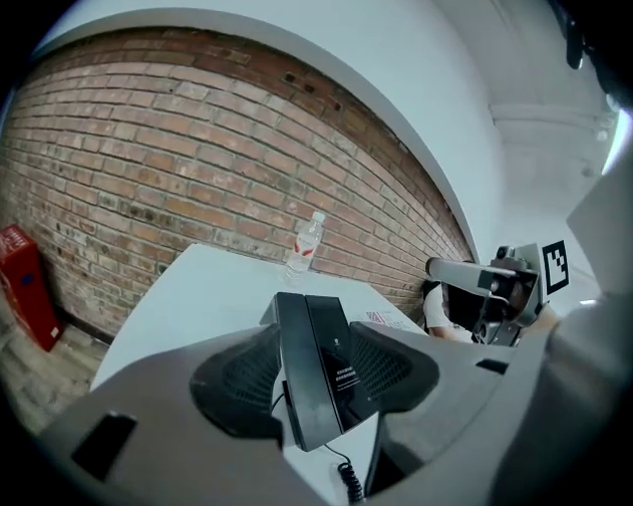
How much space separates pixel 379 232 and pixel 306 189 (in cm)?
41.5

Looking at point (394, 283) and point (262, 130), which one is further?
point (394, 283)

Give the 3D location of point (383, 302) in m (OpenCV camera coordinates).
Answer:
(0.301, 0.223, 0.632)

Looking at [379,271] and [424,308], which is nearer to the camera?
[379,271]

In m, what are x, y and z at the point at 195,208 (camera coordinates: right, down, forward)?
(-0.372, -0.137, 0.382)

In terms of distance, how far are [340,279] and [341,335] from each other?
48.9cm

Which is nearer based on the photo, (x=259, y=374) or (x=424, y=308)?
(x=259, y=374)

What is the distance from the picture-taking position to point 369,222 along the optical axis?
0.655 m

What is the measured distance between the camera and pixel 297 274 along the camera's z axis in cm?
41.8

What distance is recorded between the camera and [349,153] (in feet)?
1.654

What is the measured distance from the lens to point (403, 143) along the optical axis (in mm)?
524

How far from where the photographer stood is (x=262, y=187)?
0.442 m

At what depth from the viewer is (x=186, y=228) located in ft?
1.276

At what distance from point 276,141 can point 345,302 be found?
573 millimetres

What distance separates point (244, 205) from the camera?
0.440 metres

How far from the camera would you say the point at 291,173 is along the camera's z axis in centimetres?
45.9

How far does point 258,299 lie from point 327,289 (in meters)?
0.275

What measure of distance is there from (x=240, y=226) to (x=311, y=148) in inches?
13.92

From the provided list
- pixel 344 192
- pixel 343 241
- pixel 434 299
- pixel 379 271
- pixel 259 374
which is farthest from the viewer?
pixel 434 299

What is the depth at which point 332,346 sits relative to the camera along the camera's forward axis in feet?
0.619

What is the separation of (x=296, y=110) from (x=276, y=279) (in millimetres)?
551

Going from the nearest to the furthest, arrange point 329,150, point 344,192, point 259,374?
point 259,374 < point 329,150 < point 344,192

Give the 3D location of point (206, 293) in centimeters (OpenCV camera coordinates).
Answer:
(-22.2, 8.3, 26.1)
